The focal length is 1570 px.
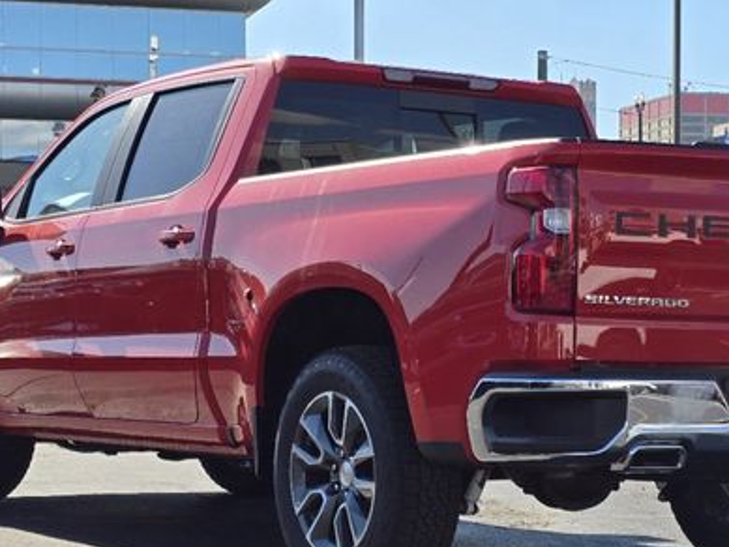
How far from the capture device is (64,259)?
7.32m

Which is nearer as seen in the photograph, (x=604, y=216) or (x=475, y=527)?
(x=604, y=216)

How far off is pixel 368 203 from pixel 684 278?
3.79 ft

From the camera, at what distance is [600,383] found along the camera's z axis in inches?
189

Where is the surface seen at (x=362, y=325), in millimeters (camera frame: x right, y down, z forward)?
(-7, 195, 5945)

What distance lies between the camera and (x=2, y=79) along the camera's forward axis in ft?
199

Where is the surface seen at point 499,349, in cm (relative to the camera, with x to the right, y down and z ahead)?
(42, 24, 491)

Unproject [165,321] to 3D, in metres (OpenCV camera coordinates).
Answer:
(-0.82, 0.20, 6.55)

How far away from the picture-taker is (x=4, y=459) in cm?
819

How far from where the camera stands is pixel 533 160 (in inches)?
192

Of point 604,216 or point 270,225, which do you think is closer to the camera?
point 604,216

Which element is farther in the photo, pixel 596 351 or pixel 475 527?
pixel 475 527

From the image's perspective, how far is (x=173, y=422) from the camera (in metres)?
6.59

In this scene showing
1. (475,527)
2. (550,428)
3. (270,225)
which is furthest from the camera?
(475,527)

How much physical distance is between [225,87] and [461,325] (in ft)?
7.21

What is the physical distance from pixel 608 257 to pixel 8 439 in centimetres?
431

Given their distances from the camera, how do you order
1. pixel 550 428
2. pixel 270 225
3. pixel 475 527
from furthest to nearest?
pixel 475 527, pixel 270 225, pixel 550 428

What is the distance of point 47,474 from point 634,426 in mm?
6396

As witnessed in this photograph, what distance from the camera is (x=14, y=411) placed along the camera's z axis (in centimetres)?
772

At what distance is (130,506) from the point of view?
8629mm

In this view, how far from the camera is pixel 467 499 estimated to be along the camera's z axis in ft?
17.9

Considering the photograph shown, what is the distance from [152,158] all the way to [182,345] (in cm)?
103

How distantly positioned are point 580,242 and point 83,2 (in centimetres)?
5904
